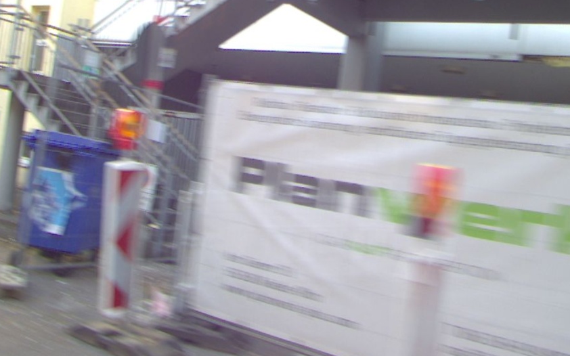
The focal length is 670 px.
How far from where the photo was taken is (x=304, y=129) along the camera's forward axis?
4.70 meters

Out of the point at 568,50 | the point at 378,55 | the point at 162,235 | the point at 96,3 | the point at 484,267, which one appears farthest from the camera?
the point at 96,3

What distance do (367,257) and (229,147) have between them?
53.5 inches

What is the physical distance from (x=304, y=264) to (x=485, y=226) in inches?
49.8

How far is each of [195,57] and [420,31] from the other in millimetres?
3896

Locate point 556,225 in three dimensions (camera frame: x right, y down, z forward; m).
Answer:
(1.53, 0.25, 3.82)

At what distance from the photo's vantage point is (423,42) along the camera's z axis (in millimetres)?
11459

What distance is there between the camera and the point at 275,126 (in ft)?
15.7

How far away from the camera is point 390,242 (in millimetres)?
4323

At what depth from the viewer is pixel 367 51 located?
36.7ft

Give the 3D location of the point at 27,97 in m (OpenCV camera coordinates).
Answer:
(-3.92, -1.18, 10.03)

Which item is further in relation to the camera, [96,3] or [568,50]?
[96,3]

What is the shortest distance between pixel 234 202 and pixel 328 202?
2.65 ft

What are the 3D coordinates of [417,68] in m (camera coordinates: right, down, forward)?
(2.59, -2.08, 13.11)

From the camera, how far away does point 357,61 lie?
1118 centimetres

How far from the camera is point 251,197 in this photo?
16.2ft

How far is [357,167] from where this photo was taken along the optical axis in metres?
4.44

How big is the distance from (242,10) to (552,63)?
4905 millimetres

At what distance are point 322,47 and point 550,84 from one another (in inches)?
174

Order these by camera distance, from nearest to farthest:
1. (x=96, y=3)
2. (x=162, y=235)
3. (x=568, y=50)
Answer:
(x=162, y=235), (x=568, y=50), (x=96, y=3)

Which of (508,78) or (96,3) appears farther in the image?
(96,3)

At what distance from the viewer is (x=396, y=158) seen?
14.1ft

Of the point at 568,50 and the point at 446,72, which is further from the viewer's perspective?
the point at 446,72
